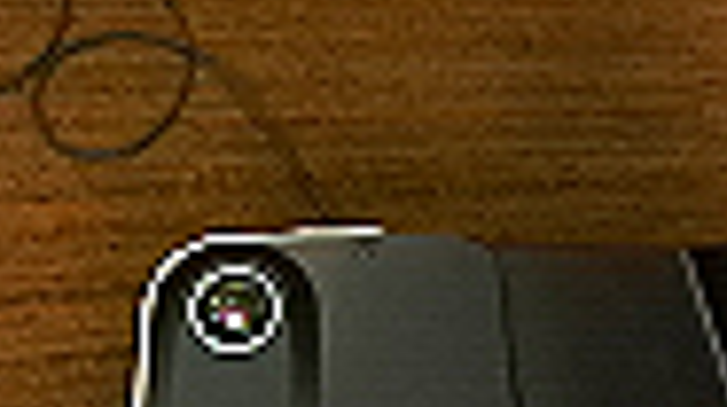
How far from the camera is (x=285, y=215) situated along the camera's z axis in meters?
0.778

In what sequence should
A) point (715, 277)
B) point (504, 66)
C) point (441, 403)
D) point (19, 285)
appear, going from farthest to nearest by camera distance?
point (504, 66), point (19, 285), point (715, 277), point (441, 403)

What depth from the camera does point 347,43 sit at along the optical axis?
0.841 meters

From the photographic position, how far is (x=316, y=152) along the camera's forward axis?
2.636ft

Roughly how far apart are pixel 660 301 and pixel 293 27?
0.516 m

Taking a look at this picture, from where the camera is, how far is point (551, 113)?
2.749 ft

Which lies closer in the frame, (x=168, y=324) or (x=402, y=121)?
(x=168, y=324)

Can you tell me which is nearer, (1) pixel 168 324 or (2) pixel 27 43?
(1) pixel 168 324

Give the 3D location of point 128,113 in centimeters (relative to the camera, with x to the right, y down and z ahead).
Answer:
(-23.8, -9.1, 79.6)

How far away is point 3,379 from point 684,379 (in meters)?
0.598

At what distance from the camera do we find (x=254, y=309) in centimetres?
45.4

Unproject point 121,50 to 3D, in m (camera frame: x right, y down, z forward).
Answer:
(-0.249, -0.158, 0.816)

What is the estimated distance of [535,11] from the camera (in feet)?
2.860

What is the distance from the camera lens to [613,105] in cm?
84.5

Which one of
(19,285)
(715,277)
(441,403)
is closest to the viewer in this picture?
(441,403)

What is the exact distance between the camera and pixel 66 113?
0.792m

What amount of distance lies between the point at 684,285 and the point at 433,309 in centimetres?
22.3

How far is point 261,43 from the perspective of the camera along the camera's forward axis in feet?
2.732

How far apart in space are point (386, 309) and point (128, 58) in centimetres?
48.5

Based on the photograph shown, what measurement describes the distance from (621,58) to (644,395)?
19.81 inches

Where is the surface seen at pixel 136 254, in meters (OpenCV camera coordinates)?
(-0.221, 0.053, 0.750)

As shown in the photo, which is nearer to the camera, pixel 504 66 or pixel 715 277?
pixel 715 277

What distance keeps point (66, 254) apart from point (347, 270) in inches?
15.13
